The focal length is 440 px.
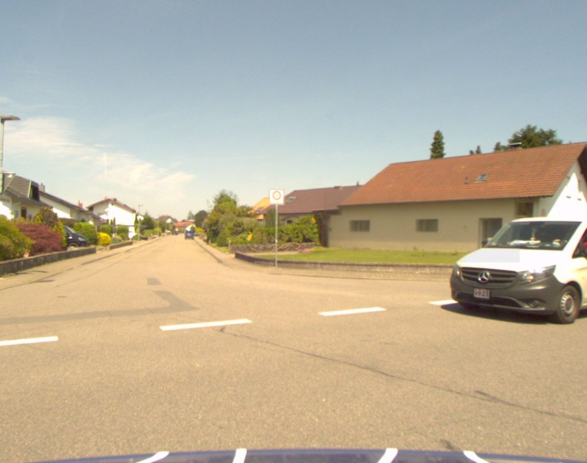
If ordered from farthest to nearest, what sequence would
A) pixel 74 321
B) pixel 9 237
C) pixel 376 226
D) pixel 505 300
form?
pixel 376 226 > pixel 9 237 > pixel 505 300 > pixel 74 321

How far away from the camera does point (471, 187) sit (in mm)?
31280

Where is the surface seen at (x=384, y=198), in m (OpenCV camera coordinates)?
(6.51, -2.46, 34.39)

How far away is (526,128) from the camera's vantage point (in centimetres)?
5488

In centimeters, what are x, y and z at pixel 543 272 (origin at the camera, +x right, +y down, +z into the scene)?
(411, 69, 803)

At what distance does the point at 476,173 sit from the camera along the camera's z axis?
33334 millimetres

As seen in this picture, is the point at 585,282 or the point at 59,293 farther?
the point at 59,293

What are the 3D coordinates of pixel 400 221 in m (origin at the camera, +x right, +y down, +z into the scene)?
(7.57, -0.71, 33.75)

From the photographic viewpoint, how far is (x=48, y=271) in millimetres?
16520

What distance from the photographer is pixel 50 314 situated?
8076 mm

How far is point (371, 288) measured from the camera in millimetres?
13279

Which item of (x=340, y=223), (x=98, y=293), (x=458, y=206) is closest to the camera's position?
(x=98, y=293)

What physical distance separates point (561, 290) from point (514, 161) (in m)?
28.2

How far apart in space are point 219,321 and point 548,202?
86.5 ft

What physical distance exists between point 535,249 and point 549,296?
5.25 feet

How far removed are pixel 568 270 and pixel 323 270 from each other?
10.2 metres

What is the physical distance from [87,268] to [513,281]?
16640 mm

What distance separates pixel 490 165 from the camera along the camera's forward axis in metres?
34.0

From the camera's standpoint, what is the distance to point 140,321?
7.69 metres

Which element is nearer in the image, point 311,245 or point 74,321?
point 74,321

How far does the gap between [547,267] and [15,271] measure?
50.6 feet

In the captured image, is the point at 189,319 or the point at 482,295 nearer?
the point at 189,319

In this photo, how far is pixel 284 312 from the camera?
351 inches
